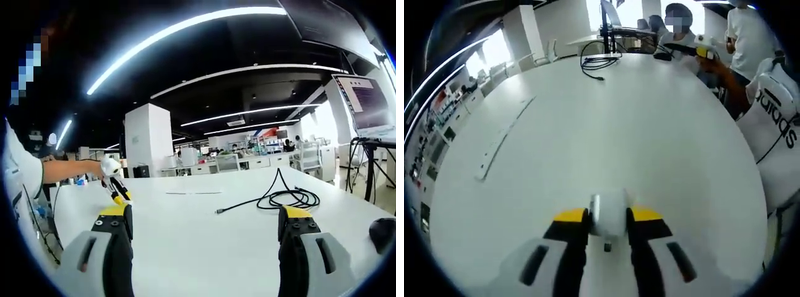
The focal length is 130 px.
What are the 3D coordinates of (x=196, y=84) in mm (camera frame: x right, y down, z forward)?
(-227, -1765, 3151)

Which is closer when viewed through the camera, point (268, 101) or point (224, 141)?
point (268, 101)

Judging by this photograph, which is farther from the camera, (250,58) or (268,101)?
(268,101)

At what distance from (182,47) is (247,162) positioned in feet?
8.43

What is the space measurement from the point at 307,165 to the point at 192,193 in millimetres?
2413

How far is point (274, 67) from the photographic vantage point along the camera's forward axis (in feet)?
8.04

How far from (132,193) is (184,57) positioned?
8.534 feet

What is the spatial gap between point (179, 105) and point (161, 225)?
4262 mm

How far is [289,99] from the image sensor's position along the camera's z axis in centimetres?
421.0

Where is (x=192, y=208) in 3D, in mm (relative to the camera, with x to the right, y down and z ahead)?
(-44, 195, 414)

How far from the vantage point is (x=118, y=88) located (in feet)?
8.05

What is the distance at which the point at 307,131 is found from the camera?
15.958ft

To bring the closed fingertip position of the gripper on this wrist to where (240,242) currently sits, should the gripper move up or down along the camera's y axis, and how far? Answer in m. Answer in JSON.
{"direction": "down", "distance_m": 0.114}

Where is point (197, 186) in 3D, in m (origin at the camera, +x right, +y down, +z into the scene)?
(-0.048, 0.211, 0.769)

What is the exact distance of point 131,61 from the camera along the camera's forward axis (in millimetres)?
1823

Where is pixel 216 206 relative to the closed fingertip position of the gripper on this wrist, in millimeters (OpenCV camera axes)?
(26, 128, 278)

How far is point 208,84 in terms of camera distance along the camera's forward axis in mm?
3209

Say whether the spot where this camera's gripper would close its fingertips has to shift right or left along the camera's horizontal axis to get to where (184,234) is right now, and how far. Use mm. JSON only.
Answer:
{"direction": "left", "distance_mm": 57}

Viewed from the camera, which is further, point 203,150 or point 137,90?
point 203,150

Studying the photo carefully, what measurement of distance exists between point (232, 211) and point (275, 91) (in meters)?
4.60

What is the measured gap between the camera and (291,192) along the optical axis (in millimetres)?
357

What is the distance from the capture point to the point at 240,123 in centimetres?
557.0

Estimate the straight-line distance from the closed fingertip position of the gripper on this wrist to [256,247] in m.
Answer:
0.14

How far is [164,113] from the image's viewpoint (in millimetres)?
3816

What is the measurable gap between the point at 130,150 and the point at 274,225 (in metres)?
3.88

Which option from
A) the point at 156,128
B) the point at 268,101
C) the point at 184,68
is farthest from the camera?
the point at 268,101

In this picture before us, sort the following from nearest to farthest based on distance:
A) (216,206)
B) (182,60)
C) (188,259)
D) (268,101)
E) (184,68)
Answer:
(188,259) → (216,206) → (182,60) → (184,68) → (268,101)
